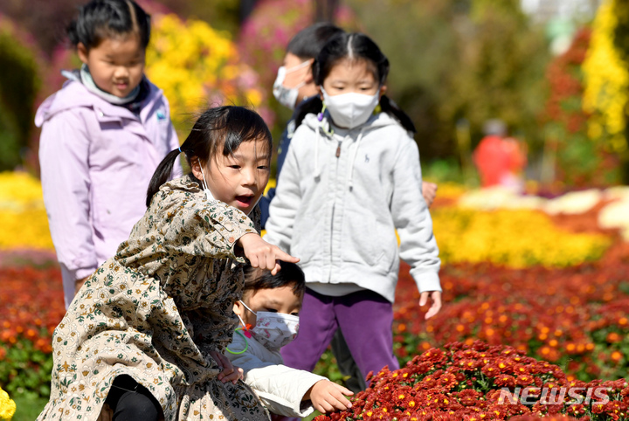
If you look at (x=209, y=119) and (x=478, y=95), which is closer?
(x=209, y=119)

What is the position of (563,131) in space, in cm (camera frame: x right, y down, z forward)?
(662, -210, 3753)

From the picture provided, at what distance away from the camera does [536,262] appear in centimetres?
1694

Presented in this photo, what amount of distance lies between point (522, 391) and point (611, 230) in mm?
14238

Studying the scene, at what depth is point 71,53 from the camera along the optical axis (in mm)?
23187

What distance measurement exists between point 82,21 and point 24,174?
28248 millimetres

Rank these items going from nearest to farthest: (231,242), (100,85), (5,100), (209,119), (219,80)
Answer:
1. (231,242)
2. (209,119)
3. (100,85)
4. (219,80)
5. (5,100)

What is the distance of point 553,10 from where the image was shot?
75687 mm

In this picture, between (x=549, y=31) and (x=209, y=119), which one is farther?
(x=549, y=31)

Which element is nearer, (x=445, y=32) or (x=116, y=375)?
(x=116, y=375)

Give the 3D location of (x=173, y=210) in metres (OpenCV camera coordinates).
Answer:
(-0.39, 0.00, 3.88)

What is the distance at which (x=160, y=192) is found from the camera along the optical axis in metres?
4.14

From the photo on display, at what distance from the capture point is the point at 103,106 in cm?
597

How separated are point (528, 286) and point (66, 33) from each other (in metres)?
6.50

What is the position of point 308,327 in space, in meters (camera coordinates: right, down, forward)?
(-0.02, 0.49, 5.95)

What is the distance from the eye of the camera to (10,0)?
46656mm

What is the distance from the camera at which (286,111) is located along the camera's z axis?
27.7m

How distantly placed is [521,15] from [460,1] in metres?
14.7

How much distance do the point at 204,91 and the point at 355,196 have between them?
47.9 ft

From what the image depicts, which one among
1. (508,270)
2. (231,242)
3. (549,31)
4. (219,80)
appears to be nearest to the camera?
(231,242)

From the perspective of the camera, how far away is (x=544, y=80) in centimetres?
4484

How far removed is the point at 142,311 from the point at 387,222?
208 centimetres

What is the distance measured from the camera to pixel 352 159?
593 cm
